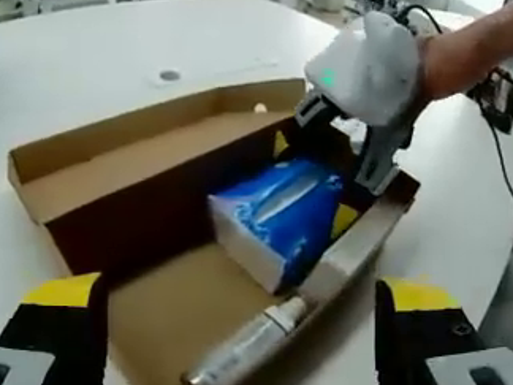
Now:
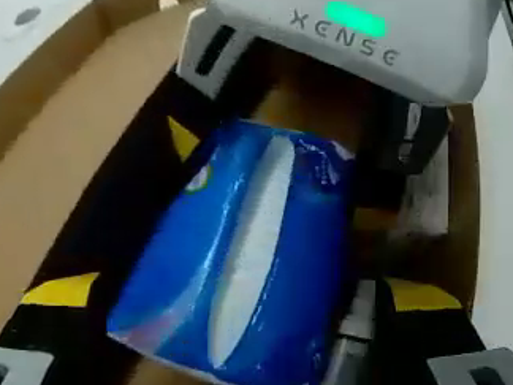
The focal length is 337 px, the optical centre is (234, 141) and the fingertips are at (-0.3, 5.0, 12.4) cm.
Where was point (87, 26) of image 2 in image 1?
[206, 103]
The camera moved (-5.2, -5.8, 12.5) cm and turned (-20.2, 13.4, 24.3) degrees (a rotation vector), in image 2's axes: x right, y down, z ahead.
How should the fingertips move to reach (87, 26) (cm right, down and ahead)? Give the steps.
Same point in image 1: (206, 103)
Lens distortion: too large to triangulate
Depth ≈ 27.1 cm
Right of the camera ≈ -13.2 cm
Down from the camera ≈ -10.4 cm
Offset = (right, down, depth) − fingertips = (-13.2, -10.4, 27.1) − (-0.3, 5.0, 12.4) = (-12.9, -15.4, 14.7) cm
Between the fingers? no
